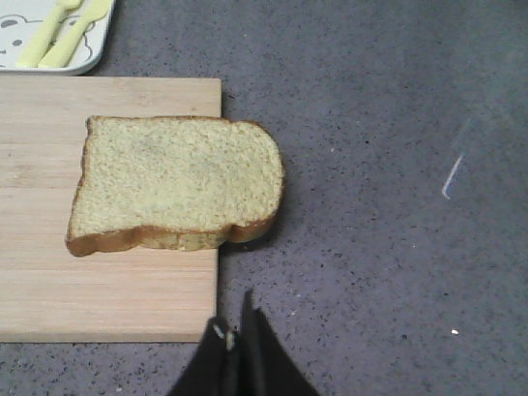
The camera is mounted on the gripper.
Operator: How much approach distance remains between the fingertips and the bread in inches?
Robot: 8in
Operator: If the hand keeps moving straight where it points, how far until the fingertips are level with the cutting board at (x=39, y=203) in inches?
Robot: 8in
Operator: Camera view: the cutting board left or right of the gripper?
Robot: left
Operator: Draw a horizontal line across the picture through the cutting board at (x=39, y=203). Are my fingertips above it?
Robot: no
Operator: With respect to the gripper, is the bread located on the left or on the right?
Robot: left
